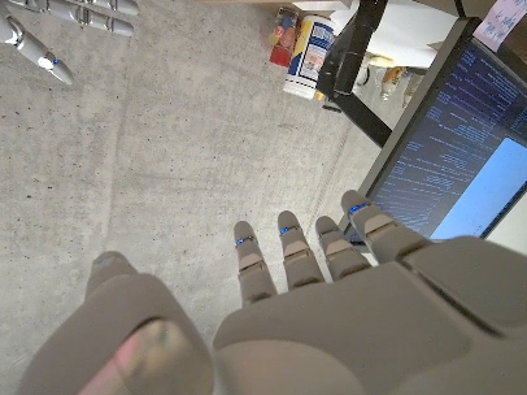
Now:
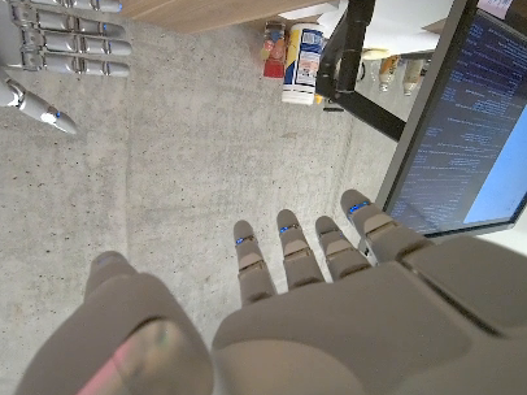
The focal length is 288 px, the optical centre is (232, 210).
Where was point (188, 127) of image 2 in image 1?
[187, 99]
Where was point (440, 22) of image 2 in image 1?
[441, 43]
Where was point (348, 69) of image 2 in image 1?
[347, 71]
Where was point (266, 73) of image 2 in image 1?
[272, 59]
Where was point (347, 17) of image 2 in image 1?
[355, 19]
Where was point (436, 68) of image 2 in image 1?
[427, 86]
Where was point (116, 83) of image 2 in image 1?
[119, 39]
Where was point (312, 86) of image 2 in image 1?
[314, 81]
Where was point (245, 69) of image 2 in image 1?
[253, 51]
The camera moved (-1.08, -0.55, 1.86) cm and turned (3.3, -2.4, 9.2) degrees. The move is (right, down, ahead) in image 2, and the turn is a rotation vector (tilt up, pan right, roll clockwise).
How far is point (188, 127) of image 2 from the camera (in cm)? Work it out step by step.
In image 1: (187, 99)
Lens distortion: small, but non-square pixels can throw off triangulation
Depth by eye ≈ 96.8 cm
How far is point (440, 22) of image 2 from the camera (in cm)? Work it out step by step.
In image 1: (441, 43)
Lens distortion: small, but non-square pixels can throw off triangulation
Depth by eye ≈ 73.5 cm
